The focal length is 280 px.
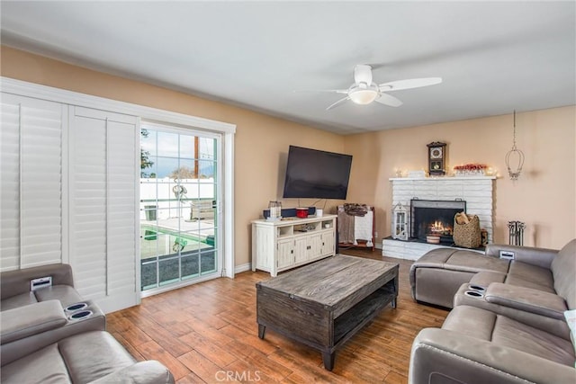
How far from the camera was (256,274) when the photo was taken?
4062 millimetres

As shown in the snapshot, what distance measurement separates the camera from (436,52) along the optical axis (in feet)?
8.00

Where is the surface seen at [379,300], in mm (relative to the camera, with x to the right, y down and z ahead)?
(884, 1054, 2736)

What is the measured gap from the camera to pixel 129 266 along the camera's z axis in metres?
2.97

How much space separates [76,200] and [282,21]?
2398 millimetres

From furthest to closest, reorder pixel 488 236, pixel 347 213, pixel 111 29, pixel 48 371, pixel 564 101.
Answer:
pixel 347 213
pixel 488 236
pixel 564 101
pixel 111 29
pixel 48 371

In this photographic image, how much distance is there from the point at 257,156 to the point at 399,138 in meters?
2.96

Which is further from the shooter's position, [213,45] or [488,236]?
[488,236]

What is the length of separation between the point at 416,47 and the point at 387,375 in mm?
2504

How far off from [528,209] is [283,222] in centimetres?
376

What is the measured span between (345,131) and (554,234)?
3771 mm

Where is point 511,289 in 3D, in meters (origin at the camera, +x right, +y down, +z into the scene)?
(1.56, 0.68, 1.97)

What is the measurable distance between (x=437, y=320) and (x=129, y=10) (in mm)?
3548

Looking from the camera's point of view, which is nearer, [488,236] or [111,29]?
[111,29]

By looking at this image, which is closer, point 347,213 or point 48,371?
point 48,371

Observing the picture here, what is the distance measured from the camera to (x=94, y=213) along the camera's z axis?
2738mm

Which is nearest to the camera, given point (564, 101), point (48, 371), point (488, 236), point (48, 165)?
point (48, 371)

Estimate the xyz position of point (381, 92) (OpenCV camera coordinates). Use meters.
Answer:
(0.88, -0.94, 2.67)

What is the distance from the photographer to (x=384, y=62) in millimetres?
2611

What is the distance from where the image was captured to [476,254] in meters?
3.18

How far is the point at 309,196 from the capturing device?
4949mm

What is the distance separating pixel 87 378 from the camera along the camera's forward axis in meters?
1.19

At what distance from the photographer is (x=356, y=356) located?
2.11 metres
